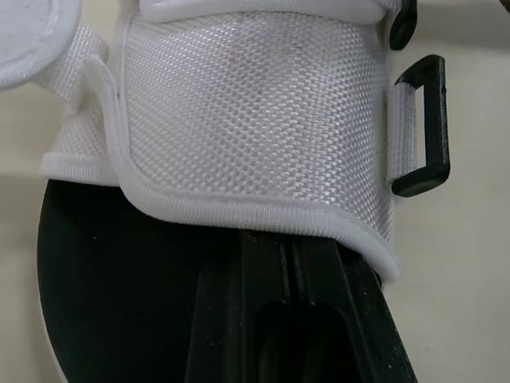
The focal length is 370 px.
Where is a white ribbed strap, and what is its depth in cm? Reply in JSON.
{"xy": [401, 96], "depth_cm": 9.1}
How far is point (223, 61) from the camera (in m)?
0.09
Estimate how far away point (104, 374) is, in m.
0.09
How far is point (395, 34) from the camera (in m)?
0.10
